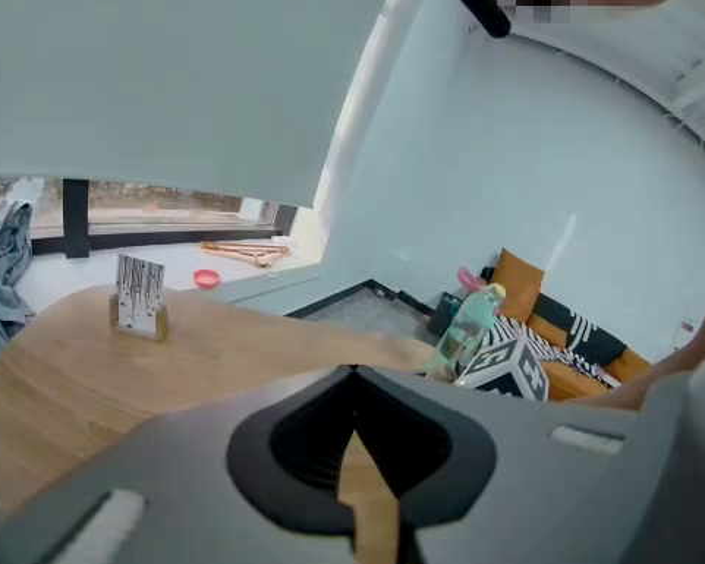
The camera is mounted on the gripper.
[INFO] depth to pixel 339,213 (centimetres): 101.0
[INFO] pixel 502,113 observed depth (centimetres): 124.7
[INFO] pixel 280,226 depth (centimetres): 114.4
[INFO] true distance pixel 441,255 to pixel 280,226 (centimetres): 128.8
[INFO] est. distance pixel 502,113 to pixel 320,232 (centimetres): 172.7
